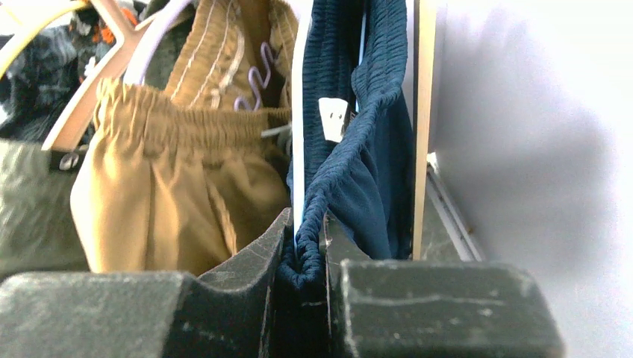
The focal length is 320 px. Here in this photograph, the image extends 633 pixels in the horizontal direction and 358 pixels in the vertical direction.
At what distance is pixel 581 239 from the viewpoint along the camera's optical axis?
353mm

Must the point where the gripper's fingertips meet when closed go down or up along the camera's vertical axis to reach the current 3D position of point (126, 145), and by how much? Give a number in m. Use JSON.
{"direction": "up", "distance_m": 0.036}

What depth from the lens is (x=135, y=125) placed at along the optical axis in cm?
17.6

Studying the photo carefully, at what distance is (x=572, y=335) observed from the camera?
41.6 cm

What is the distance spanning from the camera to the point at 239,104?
11.82 inches

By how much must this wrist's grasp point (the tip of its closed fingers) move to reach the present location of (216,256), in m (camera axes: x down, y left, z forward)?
(0.030, 0.061, 0.052)

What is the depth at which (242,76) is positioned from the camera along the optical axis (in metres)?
0.313

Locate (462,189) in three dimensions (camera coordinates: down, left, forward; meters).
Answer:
(0.025, -0.278, 0.641)

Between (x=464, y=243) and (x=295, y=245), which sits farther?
(x=464, y=243)

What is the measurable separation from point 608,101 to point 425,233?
40.4 centimetres

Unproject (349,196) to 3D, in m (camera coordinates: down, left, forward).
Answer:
(0.009, -0.012, 0.149)

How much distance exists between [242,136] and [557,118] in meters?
0.323

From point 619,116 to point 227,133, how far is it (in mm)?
323

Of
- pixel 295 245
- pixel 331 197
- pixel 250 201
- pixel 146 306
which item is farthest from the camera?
pixel 250 201

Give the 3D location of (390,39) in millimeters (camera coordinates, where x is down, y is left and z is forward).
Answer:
(-80, -40, 188)

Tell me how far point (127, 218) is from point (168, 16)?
14.0 centimetres

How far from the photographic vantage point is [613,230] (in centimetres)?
30.7

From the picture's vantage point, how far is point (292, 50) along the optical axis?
34.8 cm

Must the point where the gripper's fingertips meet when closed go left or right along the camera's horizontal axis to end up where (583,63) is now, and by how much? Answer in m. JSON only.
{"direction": "right", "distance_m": 0.241}

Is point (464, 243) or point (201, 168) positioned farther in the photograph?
point (464, 243)

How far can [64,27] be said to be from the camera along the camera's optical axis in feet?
1.205

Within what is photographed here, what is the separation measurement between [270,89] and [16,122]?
10.69 inches

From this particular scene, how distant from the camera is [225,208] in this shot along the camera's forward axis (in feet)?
0.696

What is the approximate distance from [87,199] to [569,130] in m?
0.411

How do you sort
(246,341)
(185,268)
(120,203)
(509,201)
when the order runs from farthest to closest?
(509,201)
(185,268)
(120,203)
(246,341)

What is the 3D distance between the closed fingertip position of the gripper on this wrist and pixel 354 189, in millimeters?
24

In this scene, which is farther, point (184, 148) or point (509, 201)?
point (509, 201)
